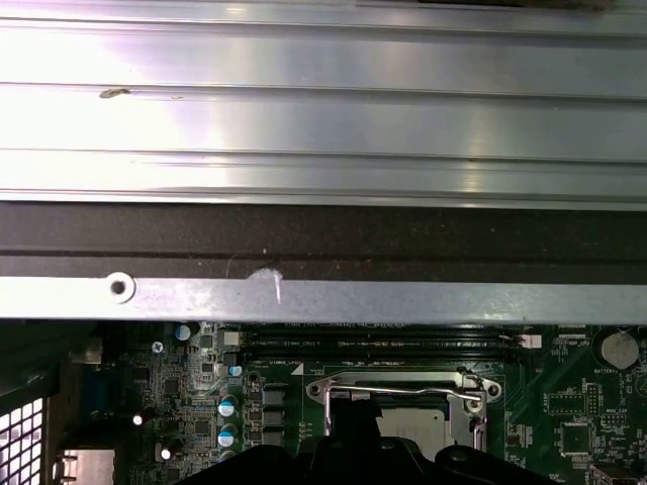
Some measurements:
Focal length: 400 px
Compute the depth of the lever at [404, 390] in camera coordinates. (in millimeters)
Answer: about 206 millimeters
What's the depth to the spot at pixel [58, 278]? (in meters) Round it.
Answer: about 0.06 meters
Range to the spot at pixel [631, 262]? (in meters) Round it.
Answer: about 0.06 meters
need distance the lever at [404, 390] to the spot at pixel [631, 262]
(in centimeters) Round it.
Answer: about 16 centimeters
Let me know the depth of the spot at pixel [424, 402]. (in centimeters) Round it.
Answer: about 20 centimeters
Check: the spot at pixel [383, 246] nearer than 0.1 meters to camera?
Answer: yes
